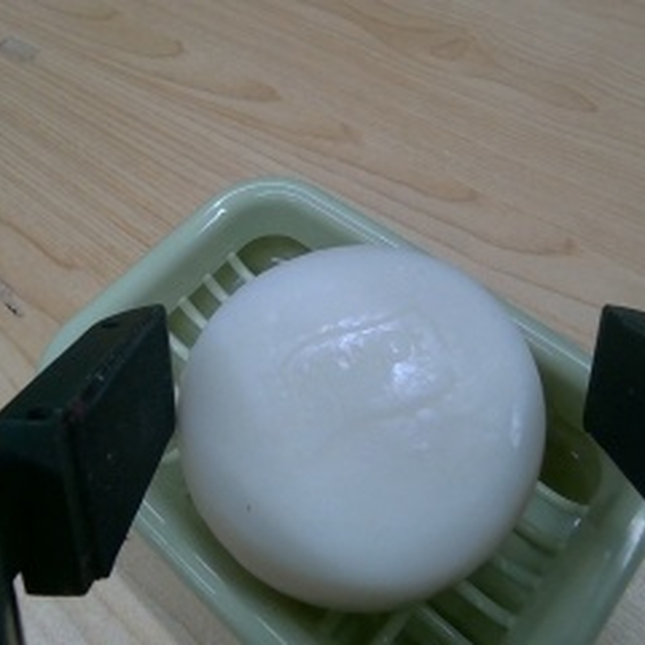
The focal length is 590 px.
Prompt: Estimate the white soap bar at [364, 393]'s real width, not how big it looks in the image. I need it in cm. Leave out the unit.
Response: 5.8

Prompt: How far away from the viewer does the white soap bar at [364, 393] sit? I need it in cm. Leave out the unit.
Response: 9.1

